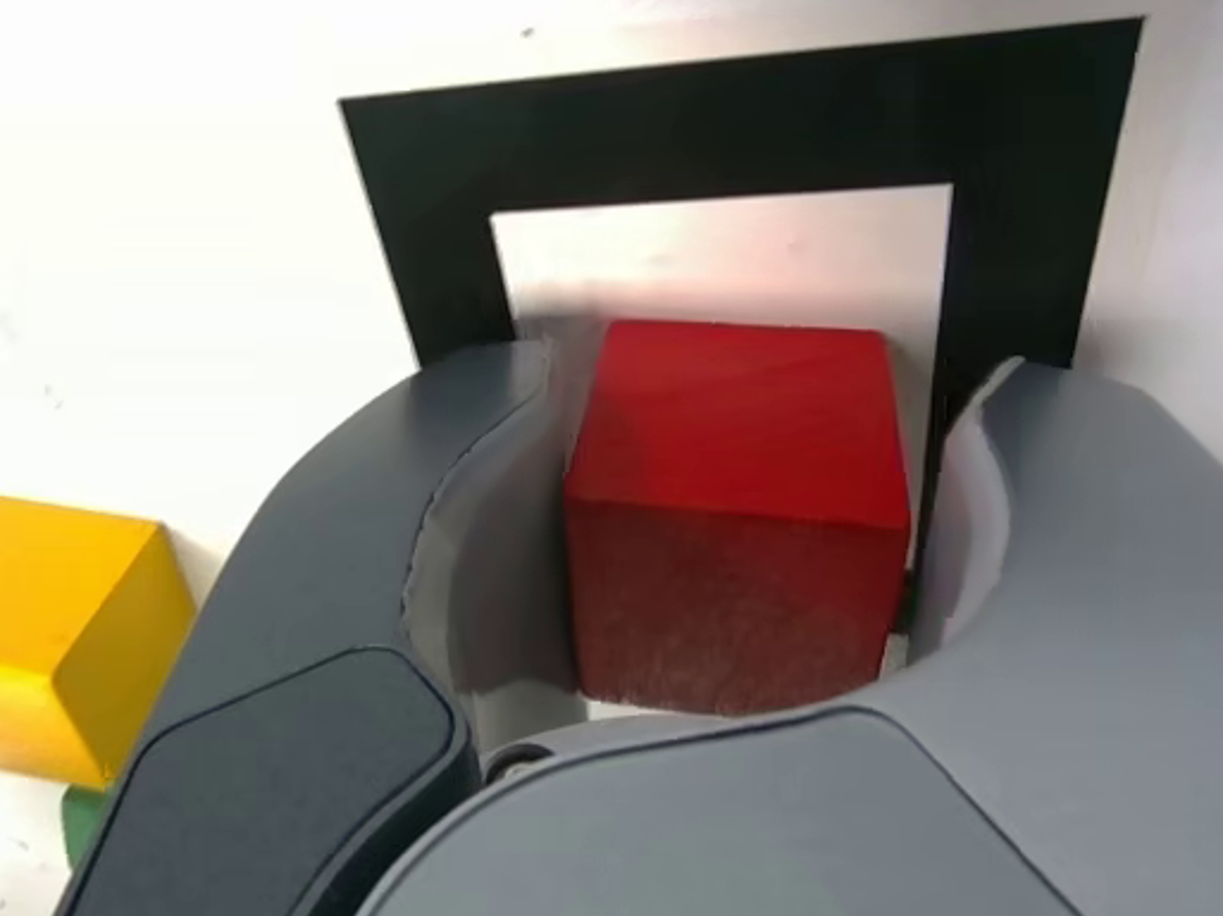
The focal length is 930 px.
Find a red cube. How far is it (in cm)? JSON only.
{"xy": [735, 492], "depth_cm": 10.8}
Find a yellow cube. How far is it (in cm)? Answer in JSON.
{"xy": [29, 647], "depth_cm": 17.0}
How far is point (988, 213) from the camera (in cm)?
11.8
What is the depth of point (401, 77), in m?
0.122
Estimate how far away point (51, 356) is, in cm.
16.9
